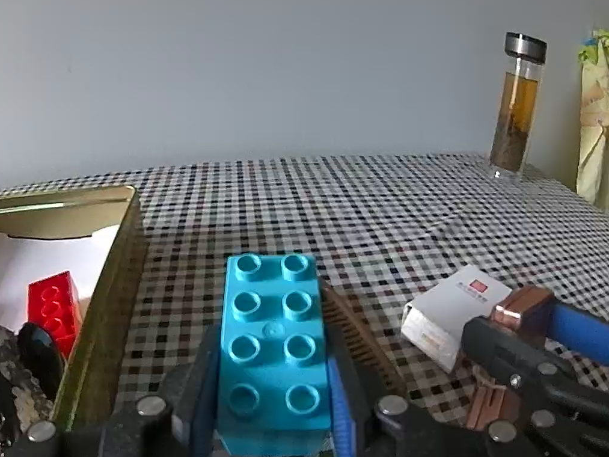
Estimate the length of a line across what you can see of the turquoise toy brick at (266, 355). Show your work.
Physical size ≈ 2.9 cm
Endpoints: (221, 355), (325, 355)
Apparent size = 325 - 221 = 104 px
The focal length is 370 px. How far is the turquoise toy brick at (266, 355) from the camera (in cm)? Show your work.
Distance = focal length × physical size / apparent size = 370 × 2.9 / 104 = 10.3 cm
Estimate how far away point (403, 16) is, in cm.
38.9
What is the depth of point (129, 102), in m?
0.39
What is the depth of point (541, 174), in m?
0.48
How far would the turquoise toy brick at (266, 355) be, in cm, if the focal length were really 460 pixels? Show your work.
Distance = focal length × physical size / apparent size = 460 × 2.9 / 104 = 12.8 cm
